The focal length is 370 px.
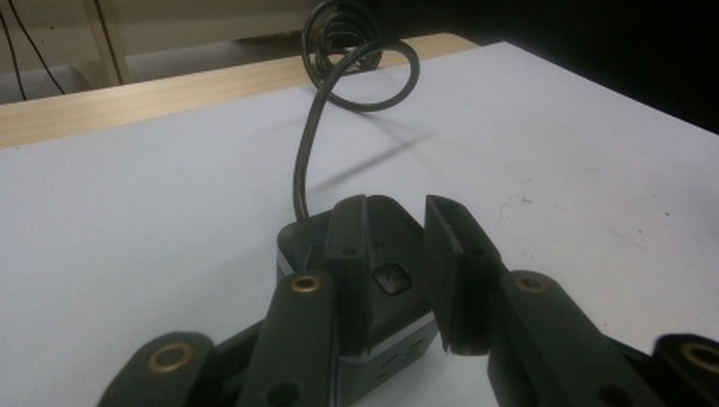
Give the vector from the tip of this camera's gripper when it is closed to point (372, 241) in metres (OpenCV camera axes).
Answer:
(-0.005, 0.009, 0.036)

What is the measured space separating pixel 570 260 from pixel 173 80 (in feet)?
1.272

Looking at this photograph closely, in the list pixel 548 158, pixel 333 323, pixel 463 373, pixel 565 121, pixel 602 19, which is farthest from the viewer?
pixel 602 19

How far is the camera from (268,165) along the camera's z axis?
0.262 m

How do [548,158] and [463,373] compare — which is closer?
[463,373]

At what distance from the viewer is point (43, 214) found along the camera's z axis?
0.664 feet

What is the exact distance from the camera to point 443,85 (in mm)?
410

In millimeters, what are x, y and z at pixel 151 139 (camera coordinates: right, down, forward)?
(-148, -45, 263)

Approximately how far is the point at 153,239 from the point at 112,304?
0.041 m

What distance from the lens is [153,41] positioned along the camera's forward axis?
1.314 metres

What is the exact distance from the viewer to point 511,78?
1.509 ft

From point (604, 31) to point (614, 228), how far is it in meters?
0.478

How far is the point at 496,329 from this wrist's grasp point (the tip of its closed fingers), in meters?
0.046

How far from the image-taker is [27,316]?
0.533 feet

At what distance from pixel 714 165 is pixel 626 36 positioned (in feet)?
0.966

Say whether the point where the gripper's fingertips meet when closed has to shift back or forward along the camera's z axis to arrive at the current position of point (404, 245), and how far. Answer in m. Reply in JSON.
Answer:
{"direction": "forward", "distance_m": 0.038}

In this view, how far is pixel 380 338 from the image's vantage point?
0.396ft

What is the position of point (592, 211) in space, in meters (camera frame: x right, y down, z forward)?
(0.183, 0.006, 0.285)

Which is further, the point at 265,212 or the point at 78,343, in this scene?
the point at 265,212

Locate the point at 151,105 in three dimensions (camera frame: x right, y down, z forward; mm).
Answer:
(-187, -88, 331)

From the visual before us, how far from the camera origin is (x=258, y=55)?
1.637m

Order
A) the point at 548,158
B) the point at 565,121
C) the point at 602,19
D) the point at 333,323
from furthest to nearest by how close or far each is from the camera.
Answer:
1. the point at 602,19
2. the point at 565,121
3. the point at 548,158
4. the point at 333,323

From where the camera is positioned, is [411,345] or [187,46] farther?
[187,46]

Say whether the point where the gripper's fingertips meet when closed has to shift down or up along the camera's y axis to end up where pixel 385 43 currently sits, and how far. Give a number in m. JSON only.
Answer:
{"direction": "up", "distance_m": 0.109}

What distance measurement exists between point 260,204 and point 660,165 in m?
0.381

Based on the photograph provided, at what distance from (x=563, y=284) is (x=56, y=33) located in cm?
151.3

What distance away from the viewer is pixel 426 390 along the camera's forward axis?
16.5cm
